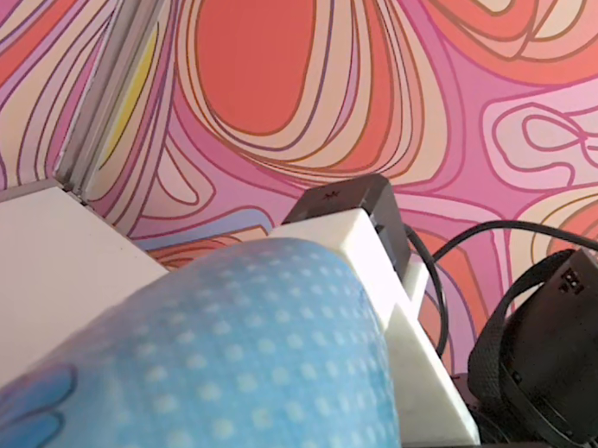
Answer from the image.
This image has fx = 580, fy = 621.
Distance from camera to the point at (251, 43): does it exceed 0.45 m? yes
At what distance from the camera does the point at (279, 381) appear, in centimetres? I'd estimate 8.0 cm.
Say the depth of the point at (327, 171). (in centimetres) 71.5 cm.
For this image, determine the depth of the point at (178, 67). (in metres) I'd estimate 0.756 m.
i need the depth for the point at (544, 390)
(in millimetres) Estimated at 217 mm.
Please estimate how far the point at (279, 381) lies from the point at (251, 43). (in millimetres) ~674 mm
